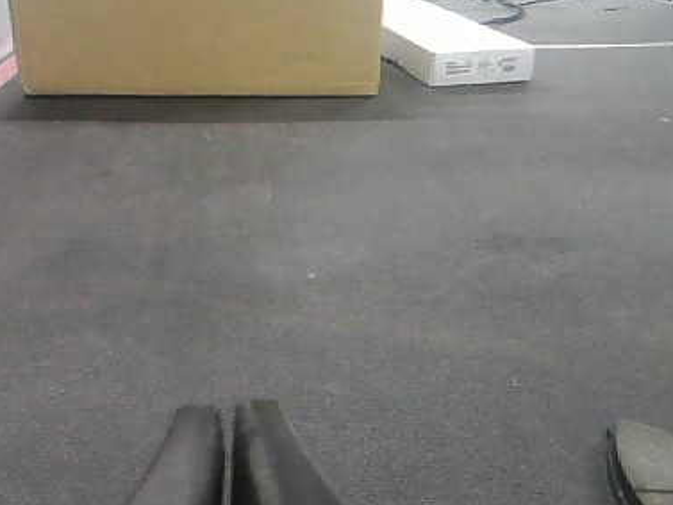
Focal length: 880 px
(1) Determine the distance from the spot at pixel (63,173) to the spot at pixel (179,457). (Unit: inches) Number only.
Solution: 29.6
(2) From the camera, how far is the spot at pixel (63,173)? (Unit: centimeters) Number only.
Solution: 80.9
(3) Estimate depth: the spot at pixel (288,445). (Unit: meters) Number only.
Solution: 0.111
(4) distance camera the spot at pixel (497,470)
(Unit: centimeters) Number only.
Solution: 41.9
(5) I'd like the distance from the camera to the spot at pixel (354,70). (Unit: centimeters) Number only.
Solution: 110.2
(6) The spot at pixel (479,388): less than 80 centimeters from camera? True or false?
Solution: True.
